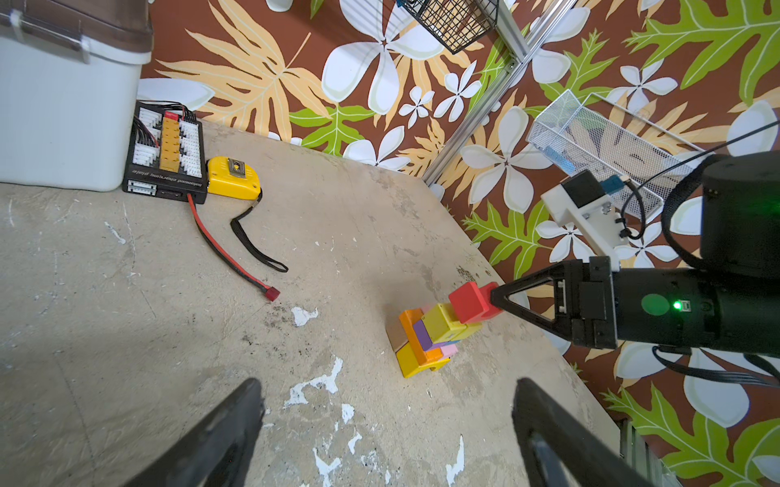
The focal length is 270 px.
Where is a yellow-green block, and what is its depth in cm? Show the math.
Location: (440, 320)
Opposite edges: (429, 334), (456, 315)
Size in the image = sqrt((456 - 429)**2 + (334 - 315)**2) = 33 px
True size ~ 3.5 cm
Distance = focal length * true size / size in the image = 270 * 3.5 / 33 = 28.6 cm
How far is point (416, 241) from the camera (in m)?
0.552
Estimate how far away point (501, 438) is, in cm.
34.1
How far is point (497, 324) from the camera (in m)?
0.525
